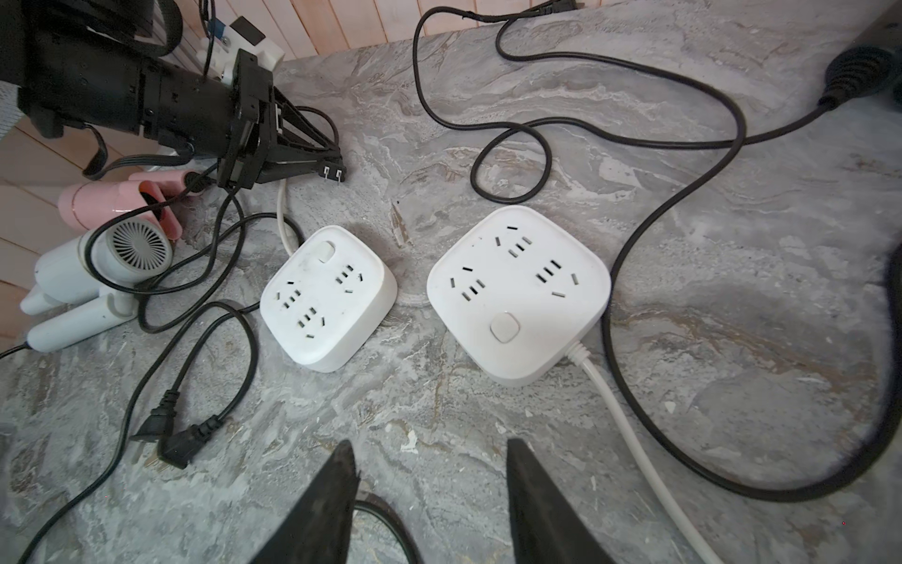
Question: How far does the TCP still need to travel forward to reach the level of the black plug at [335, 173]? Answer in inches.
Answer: 11.0 in

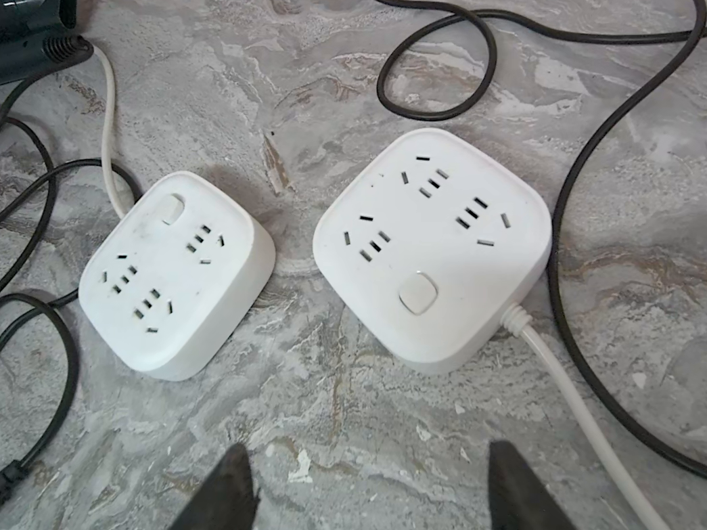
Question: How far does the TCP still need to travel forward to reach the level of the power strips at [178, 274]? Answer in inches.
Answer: 5.8 in

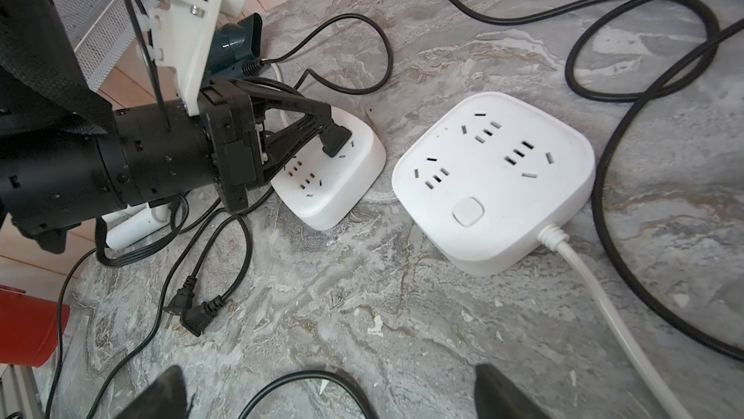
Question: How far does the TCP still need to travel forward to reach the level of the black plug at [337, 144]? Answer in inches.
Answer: 8.0 in

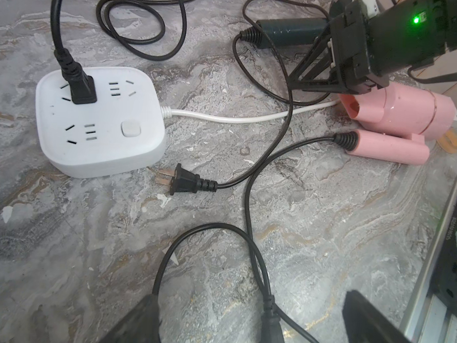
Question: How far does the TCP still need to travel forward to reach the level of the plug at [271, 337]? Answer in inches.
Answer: 1.7 in

